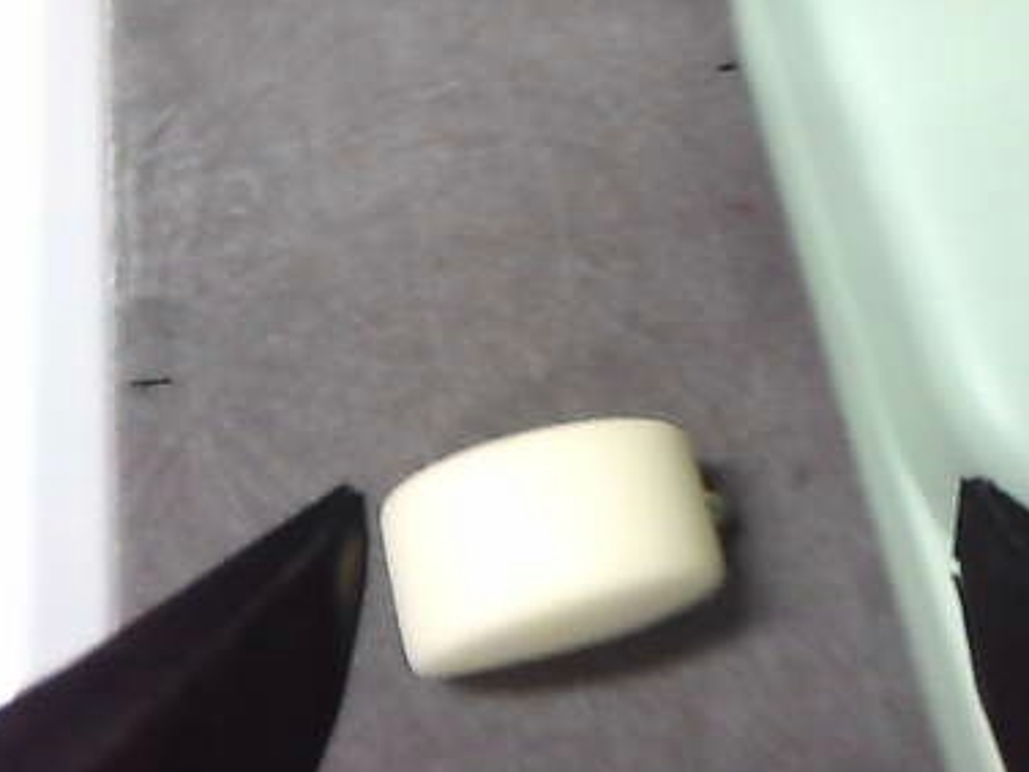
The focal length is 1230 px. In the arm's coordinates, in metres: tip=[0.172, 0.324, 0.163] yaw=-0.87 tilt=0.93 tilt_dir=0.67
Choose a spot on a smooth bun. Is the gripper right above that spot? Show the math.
Smooth bun: at (560, 541)
Spot straight below the gripper: (625, 762)
Error right in the image ~ -0.014 m
Error up in the image ~ 0.030 m
Image right, in the arm's axes = (cos(yaw), sin(yaw)) = (cos(-0.87), sin(-0.87)) = (0.645, -0.764)
Image up, in the arm's axes = (-sin(yaw), cos(yaw)) = (0.764, 0.645)
Move = error right * image right + error up * image up = -0.014 * (0.645, -0.764) + 0.030 * (0.764, 0.645) = (0.014, 0.030) m
Target = tip + move = (0.172, 0.324) + (0.014, 0.030) = (0.186, 0.354) m
Length of the move = sqrt(0.014**2 + 0.030**2) = 0.033 m
Lined up (within 0.02 m)? 0.033 >= 0.02, so no
